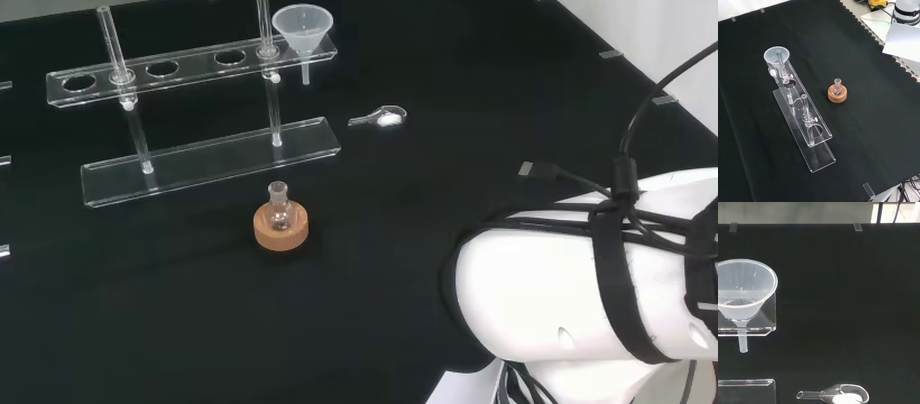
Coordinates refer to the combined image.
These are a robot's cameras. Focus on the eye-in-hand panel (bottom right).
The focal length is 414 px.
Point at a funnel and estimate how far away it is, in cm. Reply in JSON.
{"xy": [737, 289], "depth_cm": 50.7}
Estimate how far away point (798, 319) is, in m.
0.770
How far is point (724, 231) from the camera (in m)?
1.021
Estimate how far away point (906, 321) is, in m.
0.771
